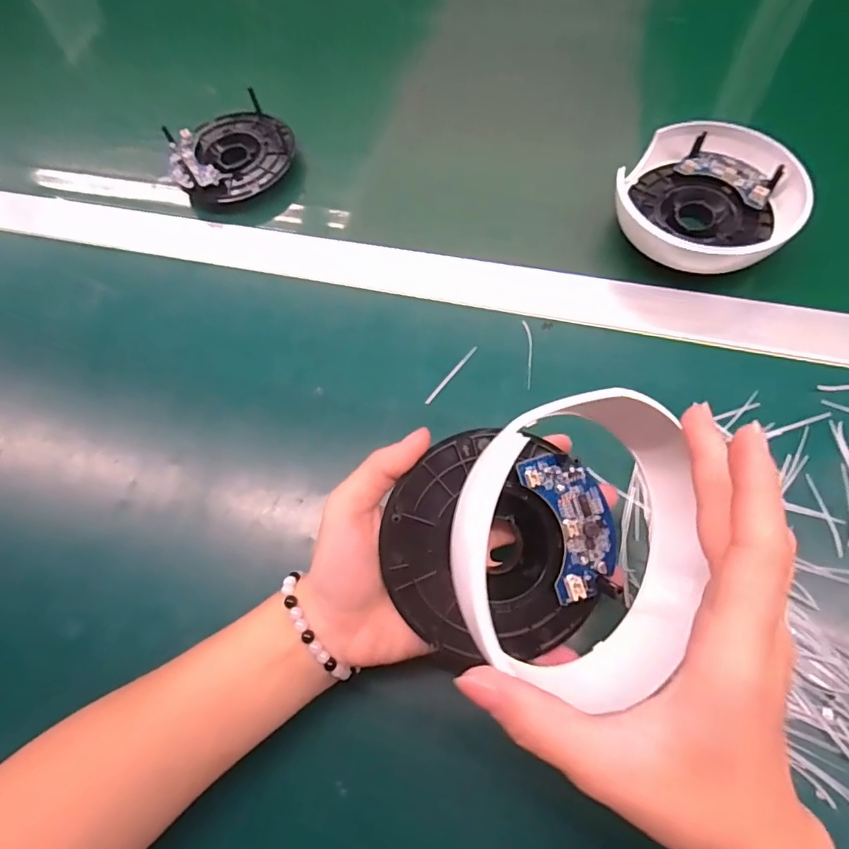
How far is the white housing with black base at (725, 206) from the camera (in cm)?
34.9
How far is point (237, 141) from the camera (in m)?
0.41
